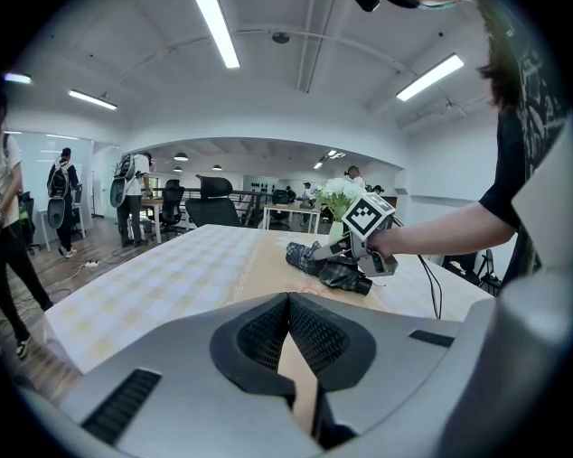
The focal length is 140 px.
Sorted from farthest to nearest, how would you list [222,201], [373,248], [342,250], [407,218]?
[407,218]
[222,201]
[342,250]
[373,248]

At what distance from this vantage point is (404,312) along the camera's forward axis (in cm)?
22.3

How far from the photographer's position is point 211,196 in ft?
3.256

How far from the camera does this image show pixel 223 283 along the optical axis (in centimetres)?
29.5

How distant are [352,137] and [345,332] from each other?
3685 millimetres

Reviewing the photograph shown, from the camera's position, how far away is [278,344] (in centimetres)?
8.6

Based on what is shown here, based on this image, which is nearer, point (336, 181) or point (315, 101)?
point (336, 181)

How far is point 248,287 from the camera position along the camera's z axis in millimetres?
294

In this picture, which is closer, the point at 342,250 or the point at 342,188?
the point at 342,250

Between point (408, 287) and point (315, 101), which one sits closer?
point (408, 287)

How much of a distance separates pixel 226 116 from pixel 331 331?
3.727 meters

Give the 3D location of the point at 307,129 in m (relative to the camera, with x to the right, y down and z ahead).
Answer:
(0.460, -2.165, 2.568)

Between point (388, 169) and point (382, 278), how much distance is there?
4.698 meters

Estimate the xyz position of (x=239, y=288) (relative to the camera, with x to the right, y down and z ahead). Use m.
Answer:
(-0.107, 0.135, 0.286)

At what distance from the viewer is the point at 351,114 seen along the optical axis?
2495mm

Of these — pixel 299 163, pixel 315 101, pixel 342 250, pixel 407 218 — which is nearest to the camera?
pixel 342 250

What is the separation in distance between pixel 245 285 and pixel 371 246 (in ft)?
0.929

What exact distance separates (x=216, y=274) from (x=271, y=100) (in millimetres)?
3612

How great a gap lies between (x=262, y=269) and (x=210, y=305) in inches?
6.95

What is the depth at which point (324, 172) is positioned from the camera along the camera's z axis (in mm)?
4814

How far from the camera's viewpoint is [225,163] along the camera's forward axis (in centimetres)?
448.3

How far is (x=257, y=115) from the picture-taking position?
7.999ft

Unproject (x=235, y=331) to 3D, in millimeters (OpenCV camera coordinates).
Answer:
(-26, 52, 58)
